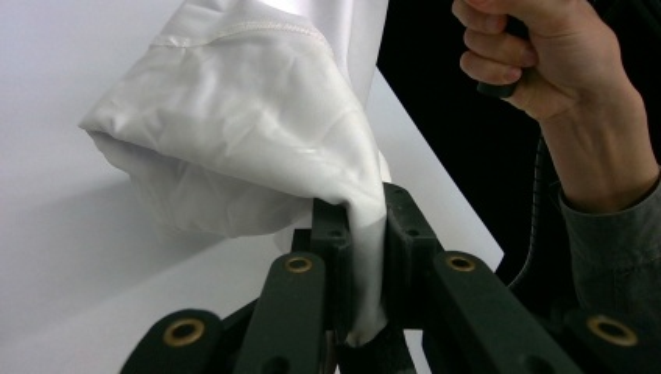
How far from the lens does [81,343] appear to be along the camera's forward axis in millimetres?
191

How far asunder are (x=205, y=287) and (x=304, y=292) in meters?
0.210

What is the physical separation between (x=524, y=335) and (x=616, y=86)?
0.765 feet

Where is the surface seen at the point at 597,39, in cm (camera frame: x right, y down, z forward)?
(15.5, -8.4, 19.2)

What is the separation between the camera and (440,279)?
68 mm

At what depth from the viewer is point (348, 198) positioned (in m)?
0.092

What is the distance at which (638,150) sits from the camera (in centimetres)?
23.4

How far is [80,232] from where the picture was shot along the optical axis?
8.45 inches

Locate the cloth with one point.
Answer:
[234,141]

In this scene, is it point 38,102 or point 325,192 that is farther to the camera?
point 38,102

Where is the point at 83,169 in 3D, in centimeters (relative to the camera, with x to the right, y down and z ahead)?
(-17.1, -1.2, 23.3)

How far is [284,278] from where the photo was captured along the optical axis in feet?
0.221

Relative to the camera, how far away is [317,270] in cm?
7.0

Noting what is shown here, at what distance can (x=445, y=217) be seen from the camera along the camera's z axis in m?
0.505

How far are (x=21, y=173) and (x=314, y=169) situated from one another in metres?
0.221

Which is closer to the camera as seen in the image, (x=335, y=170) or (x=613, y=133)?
(x=335, y=170)

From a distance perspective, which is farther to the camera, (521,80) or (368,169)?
(521,80)

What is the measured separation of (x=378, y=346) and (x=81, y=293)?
203 millimetres
